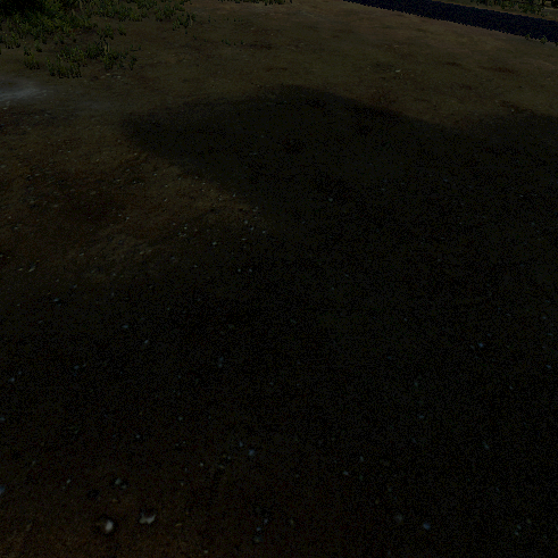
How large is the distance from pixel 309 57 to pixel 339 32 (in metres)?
4.98

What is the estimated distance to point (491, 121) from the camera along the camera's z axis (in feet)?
28.2

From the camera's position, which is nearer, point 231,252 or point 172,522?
point 172,522

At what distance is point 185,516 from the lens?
2627 mm

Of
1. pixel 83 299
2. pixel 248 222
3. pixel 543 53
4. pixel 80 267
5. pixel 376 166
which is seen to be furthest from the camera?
pixel 543 53

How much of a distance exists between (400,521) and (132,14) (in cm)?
1955

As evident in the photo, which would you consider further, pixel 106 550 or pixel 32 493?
pixel 32 493

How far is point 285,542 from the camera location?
2.59 meters

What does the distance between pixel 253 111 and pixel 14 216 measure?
549cm

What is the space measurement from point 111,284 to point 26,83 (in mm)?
8426

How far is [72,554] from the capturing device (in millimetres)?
2450

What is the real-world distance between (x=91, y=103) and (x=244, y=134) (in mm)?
3795

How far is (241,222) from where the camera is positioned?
16.5ft

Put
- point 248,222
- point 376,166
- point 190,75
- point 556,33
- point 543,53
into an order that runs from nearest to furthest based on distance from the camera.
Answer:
point 248,222, point 376,166, point 190,75, point 543,53, point 556,33

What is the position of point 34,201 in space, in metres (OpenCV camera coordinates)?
(-3.57, -1.14, 5.16)

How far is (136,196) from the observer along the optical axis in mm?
5394

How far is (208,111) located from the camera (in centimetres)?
794

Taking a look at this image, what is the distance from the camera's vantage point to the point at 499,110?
30.3 ft

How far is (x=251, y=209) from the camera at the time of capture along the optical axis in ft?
17.4

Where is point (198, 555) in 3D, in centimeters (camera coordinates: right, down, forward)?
(-52, 175, 249)

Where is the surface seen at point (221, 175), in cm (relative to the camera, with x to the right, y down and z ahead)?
(-97, -174, 590)

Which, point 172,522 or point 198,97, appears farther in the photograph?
point 198,97

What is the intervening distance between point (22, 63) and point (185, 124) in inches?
277
